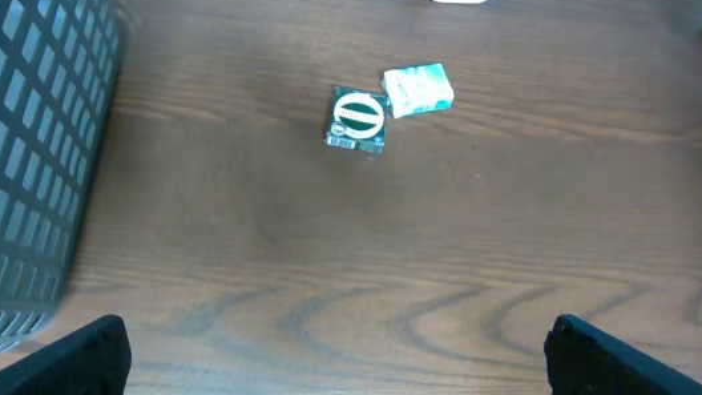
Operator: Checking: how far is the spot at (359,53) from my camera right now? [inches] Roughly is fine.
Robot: 21 in
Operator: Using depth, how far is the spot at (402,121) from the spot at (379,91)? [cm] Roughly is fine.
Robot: 5 cm
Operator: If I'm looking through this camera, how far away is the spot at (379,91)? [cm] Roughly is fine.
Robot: 52 cm
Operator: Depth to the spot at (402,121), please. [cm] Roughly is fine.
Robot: 51 cm
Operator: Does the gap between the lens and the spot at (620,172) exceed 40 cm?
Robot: yes
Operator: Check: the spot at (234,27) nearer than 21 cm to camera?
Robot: no
